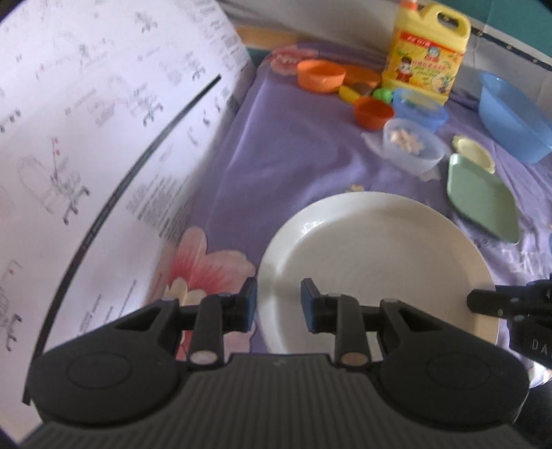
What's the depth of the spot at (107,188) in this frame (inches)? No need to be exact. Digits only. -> 9
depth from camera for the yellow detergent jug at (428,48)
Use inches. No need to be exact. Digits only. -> 13
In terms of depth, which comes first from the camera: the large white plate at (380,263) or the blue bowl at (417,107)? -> large white plate
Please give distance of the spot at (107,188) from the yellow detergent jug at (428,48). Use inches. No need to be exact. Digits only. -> 21
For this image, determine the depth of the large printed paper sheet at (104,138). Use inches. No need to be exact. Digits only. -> 9
